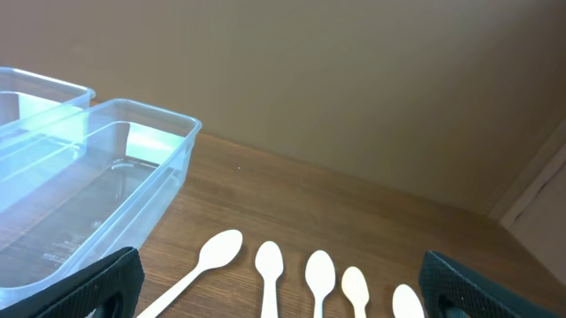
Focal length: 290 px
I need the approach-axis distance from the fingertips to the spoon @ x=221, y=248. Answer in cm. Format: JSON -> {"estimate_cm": 18.6}
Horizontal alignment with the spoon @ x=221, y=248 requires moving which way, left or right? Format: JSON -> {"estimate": "left"}
